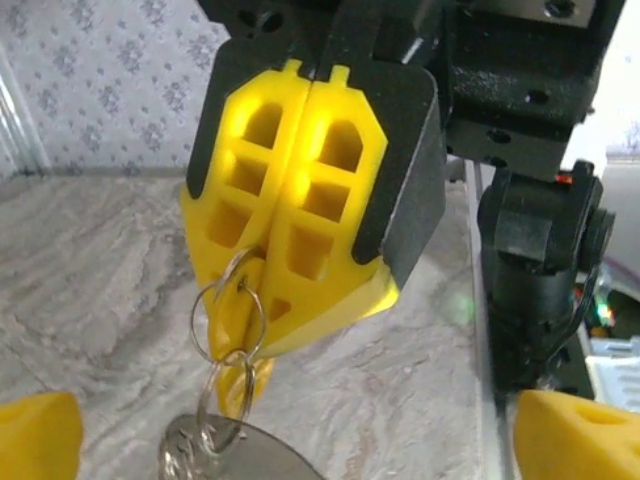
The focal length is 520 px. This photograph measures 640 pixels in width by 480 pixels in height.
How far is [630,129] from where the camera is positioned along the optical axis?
66.9 centimetres

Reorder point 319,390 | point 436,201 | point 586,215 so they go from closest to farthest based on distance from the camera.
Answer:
point 436,201 < point 586,215 < point 319,390

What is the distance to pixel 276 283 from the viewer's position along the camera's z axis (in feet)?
0.363

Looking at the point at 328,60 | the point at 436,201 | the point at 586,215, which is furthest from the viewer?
the point at 586,215

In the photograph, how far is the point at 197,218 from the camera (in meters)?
0.119

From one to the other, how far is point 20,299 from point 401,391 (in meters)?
0.418

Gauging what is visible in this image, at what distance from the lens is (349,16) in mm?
105

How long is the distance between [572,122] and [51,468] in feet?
0.431

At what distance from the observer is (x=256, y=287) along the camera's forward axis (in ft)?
0.369

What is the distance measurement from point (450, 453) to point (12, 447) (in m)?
0.344

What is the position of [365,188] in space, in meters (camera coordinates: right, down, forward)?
(0.009, -0.010, 0.104)

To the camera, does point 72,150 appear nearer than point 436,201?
No

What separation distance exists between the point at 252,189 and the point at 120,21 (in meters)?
0.724

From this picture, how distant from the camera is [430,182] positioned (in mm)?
118

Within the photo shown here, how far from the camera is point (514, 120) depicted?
134 mm

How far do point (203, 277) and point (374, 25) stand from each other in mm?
65

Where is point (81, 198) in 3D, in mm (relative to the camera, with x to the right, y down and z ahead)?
(-347, -60, 725)

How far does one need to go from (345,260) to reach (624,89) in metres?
0.677

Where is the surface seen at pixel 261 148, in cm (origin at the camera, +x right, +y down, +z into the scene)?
(-1.3, -2.0, 11.2)

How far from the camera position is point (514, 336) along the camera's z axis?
432 millimetres

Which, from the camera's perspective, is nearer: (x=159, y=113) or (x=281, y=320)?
(x=281, y=320)

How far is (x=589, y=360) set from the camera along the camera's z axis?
424mm
